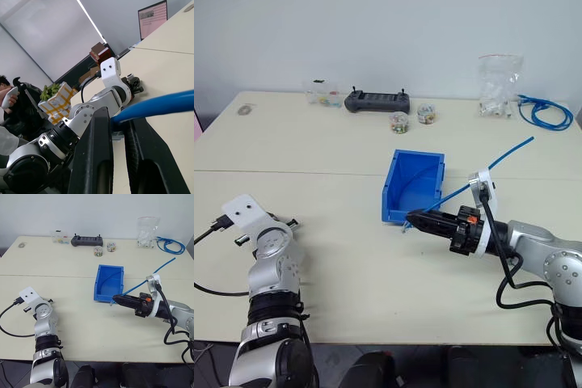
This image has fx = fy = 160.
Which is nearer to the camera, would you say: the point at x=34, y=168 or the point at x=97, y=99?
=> the point at x=34, y=168
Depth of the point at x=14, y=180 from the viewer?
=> about 9.5 in
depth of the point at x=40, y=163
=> about 10.1 in
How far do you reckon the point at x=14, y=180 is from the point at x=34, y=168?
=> about 1.3 in
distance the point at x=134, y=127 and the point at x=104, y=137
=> about 0.6 in
